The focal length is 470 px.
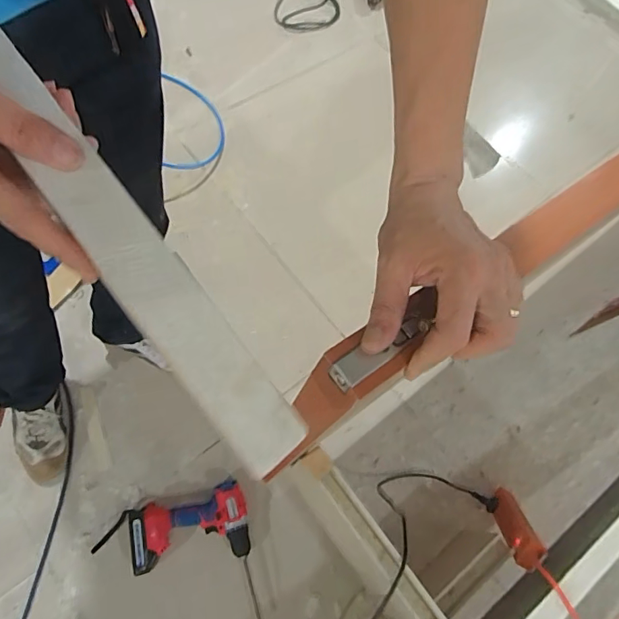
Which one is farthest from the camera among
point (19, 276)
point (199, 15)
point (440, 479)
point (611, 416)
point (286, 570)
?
point (199, 15)

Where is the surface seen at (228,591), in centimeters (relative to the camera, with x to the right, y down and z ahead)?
(-16.4, 57.2, 92.2)

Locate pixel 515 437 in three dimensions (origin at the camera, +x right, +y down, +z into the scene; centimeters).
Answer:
(50.5, 31.7, 116.8)

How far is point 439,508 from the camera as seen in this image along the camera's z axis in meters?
1.031

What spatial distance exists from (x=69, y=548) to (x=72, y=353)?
41.9cm

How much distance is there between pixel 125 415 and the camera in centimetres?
104.7

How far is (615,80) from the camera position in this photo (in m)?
1.815

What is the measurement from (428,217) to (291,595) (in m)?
0.898

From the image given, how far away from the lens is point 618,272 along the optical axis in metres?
1.447

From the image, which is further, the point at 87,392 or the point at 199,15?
the point at 199,15

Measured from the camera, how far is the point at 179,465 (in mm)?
1040

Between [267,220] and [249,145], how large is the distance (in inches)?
11.05

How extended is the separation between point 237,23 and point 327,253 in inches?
36.70

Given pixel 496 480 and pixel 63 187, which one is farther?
pixel 496 480

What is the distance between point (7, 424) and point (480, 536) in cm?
105.8

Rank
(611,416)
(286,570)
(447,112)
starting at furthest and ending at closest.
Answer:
(611,416), (286,570), (447,112)

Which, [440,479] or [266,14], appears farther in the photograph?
[266,14]

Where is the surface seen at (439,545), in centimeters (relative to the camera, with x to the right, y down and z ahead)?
(27.2, 49.7, 97.9)

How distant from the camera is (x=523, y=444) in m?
1.161

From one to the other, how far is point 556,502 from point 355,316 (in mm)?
636

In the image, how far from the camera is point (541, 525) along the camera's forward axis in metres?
1.037

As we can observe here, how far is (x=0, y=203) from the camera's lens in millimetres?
254

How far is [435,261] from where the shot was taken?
1.048 feet
